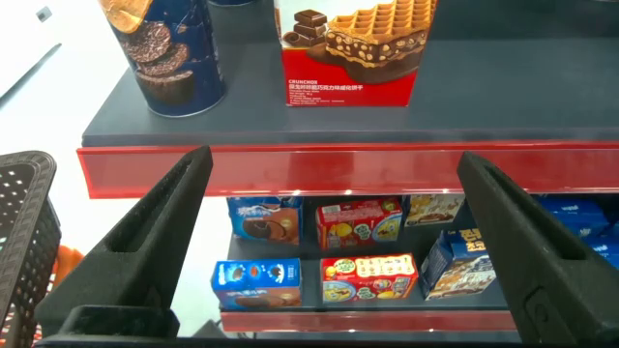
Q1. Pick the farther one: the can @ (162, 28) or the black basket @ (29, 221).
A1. The black basket.

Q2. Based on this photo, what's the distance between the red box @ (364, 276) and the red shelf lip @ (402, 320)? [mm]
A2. 132 mm.

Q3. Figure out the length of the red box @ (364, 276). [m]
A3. 0.151 m.

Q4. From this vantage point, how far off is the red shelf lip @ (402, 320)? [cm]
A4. 55.1 cm.

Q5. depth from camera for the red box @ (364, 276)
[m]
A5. 0.499 m.

